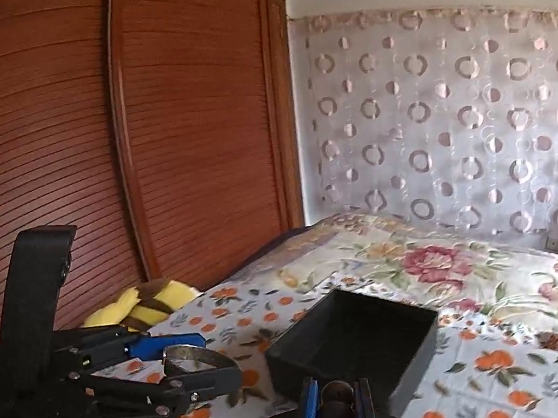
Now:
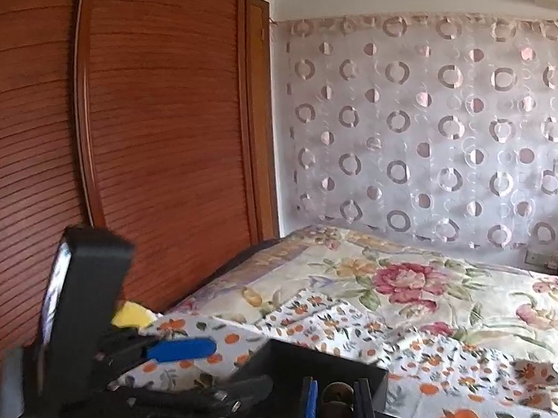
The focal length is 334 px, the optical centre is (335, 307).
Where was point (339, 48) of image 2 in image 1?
[357, 43]
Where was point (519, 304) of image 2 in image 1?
[541, 283]
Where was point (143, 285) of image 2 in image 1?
[183, 268]
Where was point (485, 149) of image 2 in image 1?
[503, 137]
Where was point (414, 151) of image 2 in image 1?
[435, 141]
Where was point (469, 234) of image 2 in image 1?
[491, 221]
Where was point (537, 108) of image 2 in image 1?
[552, 96]
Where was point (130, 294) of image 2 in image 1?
[171, 276]
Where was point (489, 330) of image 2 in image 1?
[514, 306]
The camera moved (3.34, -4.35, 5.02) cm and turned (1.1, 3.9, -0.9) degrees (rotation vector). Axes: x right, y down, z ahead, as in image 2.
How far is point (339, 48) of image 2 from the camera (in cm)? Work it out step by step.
In image 1: (357, 43)
Lens distortion: too large to triangulate
Depth by eye ≈ 164.7 cm
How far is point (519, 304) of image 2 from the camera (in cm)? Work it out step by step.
In image 1: (541, 283)
Lens distortion: too large to triangulate
Depth by eye ≈ 98.0 cm
